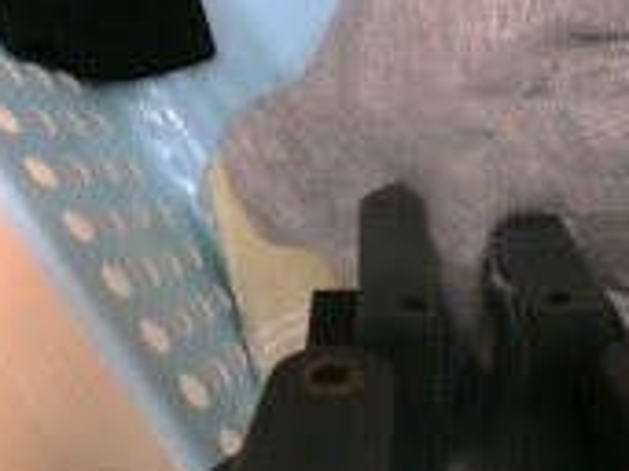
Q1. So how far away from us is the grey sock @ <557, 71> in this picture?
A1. 10.7 centimetres.

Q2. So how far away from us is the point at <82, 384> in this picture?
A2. 26.1 centimetres.

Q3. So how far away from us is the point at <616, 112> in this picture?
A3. 9.9 centimetres.

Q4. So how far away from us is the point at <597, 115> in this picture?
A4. 9.8 centimetres.

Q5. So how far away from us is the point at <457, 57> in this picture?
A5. 11.1 centimetres.

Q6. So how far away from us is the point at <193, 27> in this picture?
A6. 23.9 centimetres.

